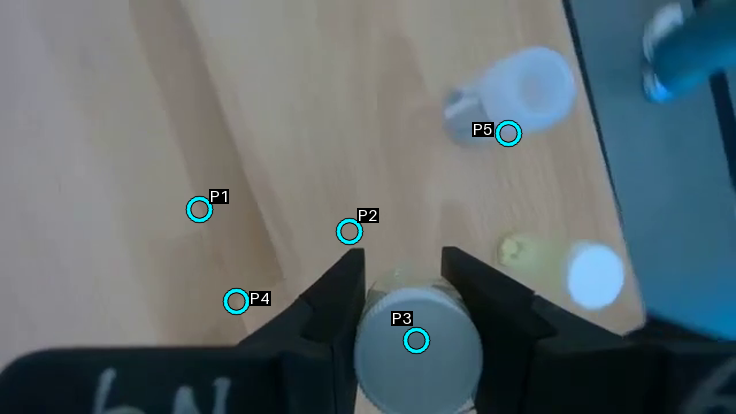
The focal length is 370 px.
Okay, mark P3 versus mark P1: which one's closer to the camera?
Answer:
mark P3
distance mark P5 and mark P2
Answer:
9.1 centimeters
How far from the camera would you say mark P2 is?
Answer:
19.7 centimeters
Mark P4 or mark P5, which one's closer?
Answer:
mark P5
